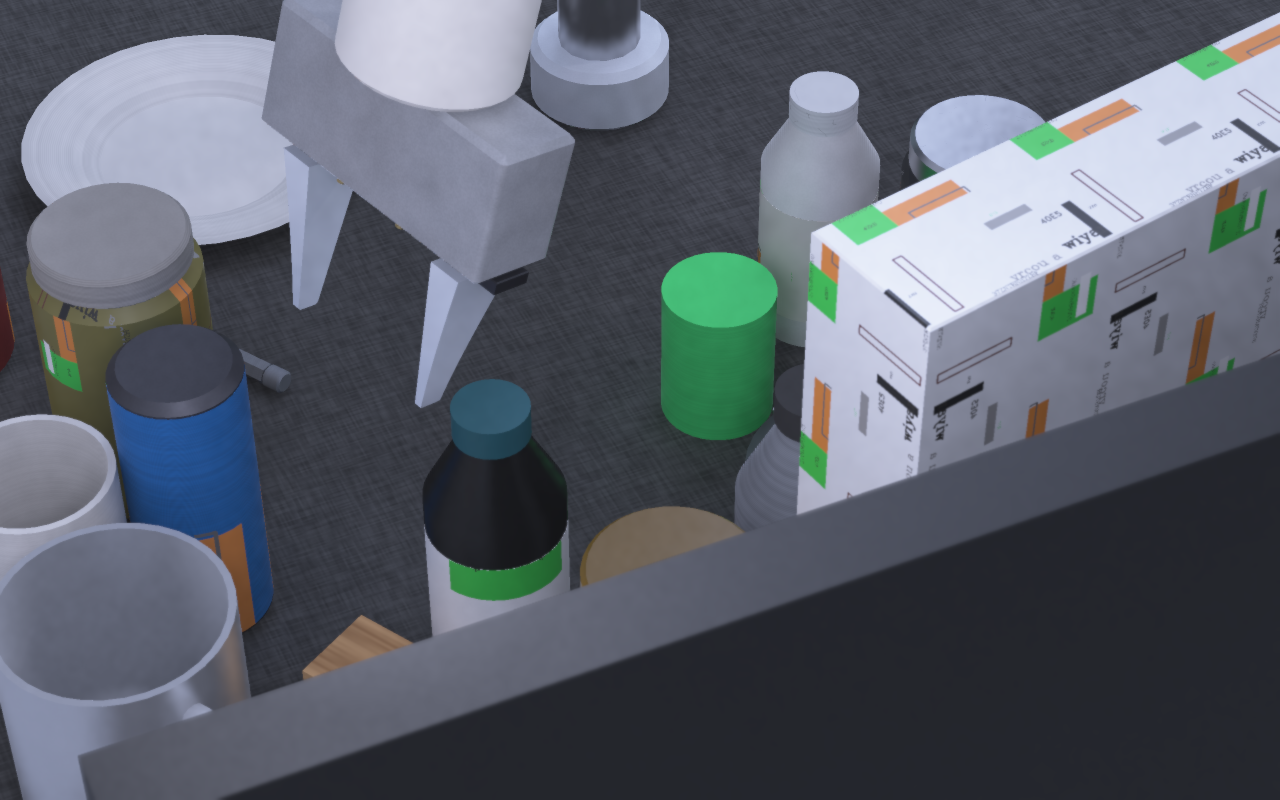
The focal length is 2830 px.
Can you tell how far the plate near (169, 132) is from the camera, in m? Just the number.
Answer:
1.40
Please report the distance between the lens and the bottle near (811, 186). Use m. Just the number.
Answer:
1.23
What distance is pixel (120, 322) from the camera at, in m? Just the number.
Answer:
1.13
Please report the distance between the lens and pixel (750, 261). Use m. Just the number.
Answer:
1.23
